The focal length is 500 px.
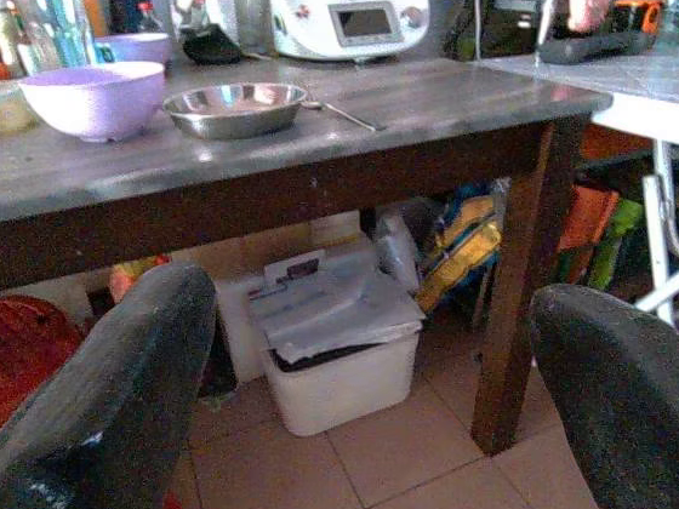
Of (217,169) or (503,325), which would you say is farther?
(503,325)

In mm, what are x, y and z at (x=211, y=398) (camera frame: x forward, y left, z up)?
(1176, 308, -346)

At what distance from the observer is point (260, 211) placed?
0.505 m

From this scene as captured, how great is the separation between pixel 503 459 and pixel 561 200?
1.912ft

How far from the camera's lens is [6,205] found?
403 mm

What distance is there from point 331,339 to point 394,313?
0.148 metres

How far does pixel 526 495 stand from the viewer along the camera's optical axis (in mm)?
928

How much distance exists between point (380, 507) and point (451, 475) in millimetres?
159

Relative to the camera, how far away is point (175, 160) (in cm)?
46.8

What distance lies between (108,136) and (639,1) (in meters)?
0.931

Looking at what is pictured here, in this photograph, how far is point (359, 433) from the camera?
1.071 meters

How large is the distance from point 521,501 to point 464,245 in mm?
512

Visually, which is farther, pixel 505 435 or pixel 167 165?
pixel 505 435

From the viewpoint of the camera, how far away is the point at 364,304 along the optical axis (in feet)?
3.373

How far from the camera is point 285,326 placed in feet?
3.151

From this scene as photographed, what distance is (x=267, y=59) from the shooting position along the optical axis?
38.00 inches

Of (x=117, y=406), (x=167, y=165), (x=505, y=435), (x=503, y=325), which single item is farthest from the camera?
(x=505, y=435)

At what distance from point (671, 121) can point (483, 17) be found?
63.3 centimetres

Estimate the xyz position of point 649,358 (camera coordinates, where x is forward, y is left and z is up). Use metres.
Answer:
(0.070, -0.045, -0.015)

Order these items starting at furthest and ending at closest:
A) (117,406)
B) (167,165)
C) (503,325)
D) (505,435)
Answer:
(505,435) > (503,325) > (167,165) > (117,406)

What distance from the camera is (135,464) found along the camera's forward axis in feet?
0.212

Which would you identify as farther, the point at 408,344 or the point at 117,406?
the point at 408,344

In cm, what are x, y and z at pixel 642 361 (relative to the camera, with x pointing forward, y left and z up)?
(7.0, -4.4, -1.6)
